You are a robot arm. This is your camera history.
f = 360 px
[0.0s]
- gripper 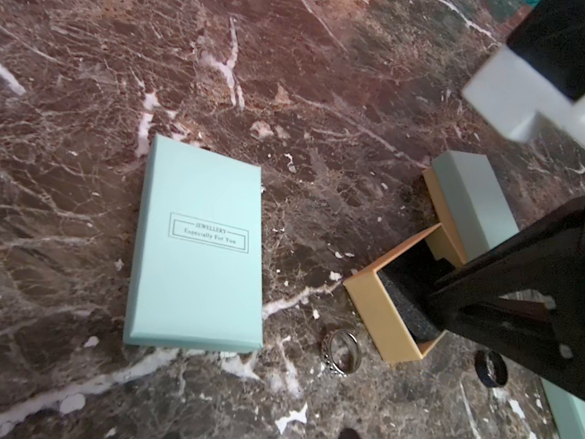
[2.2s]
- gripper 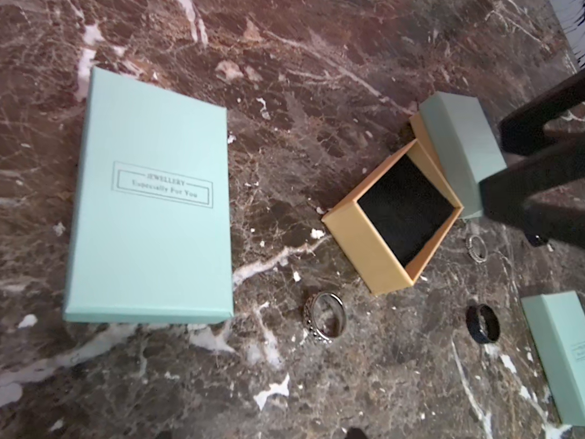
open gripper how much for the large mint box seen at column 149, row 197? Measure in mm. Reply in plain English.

The large mint box seen at column 149, row 197 is approximately 50 mm in width.

